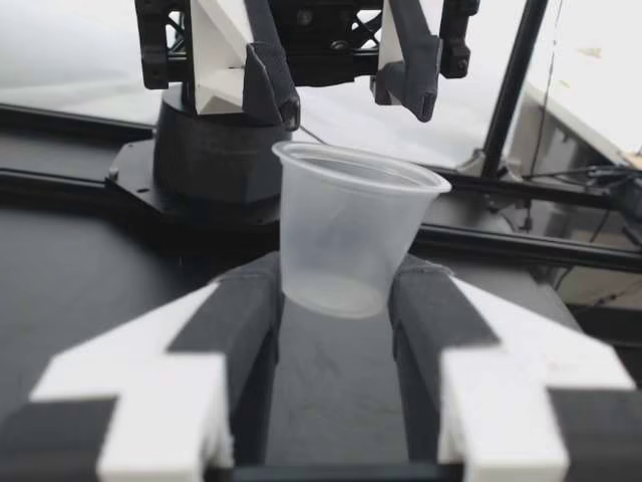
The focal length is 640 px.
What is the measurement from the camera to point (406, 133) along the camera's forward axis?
0.872m

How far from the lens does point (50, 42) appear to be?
2.723 feet

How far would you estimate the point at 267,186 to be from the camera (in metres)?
0.581

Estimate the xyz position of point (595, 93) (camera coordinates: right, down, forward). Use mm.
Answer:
(541, -306, 1360)

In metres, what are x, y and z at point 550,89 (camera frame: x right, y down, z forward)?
(0.434, -0.307, 1.326)

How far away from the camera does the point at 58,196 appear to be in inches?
22.07

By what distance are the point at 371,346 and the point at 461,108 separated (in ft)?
1.582

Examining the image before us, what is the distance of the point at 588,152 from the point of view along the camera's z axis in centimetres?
118.0

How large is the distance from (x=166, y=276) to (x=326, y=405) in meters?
0.167

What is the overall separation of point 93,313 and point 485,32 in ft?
1.937

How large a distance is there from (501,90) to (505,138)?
0.183 ft

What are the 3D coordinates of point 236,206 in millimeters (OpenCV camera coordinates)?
(-93, -28, 568)

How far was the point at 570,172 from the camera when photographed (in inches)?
32.48

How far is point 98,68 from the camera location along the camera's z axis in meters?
0.860

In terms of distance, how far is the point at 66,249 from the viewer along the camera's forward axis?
1.609 ft

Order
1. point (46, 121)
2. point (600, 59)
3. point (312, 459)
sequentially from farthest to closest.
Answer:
point (600, 59), point (46, 121), point (312, 459)

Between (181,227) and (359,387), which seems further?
(181,227)

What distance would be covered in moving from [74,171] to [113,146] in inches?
3.21

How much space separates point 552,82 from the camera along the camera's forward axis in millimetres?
1391

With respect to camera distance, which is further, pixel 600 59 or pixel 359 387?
pixel 600 59

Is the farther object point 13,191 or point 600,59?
point 600,59

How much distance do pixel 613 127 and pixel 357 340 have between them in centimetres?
89.3

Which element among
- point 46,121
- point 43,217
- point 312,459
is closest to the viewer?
point 312,459
